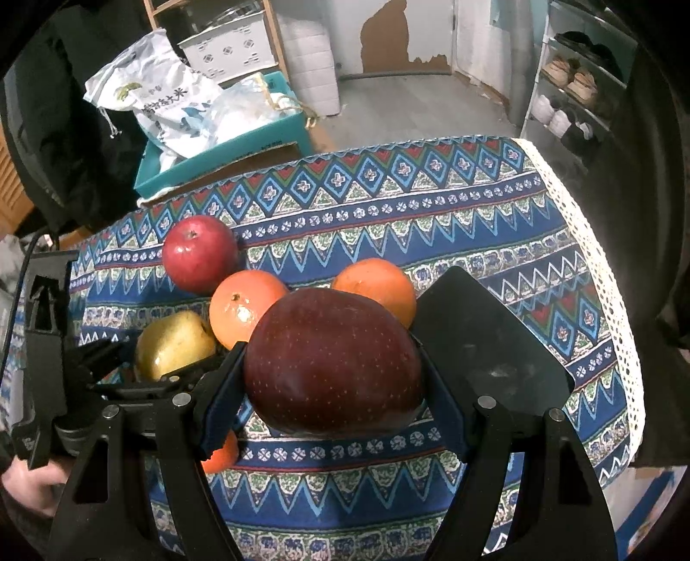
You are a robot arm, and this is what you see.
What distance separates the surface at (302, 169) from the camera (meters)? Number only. 0.270
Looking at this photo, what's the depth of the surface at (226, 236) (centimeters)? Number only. 21.7
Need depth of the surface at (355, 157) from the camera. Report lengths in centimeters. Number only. 26.6
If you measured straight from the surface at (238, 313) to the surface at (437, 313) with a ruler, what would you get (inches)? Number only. 5.9
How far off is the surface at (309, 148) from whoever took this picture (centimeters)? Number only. 45.9
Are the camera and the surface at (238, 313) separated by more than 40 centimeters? No
